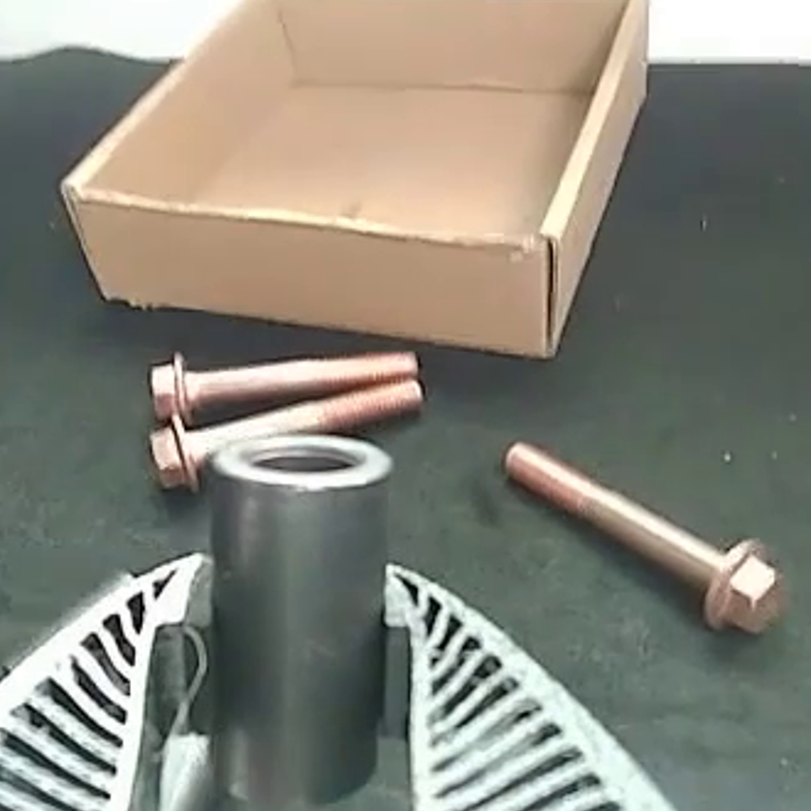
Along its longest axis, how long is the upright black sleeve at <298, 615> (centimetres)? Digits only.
4.1

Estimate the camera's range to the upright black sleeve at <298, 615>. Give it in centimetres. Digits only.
11.9

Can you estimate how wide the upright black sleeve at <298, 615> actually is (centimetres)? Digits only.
1.9

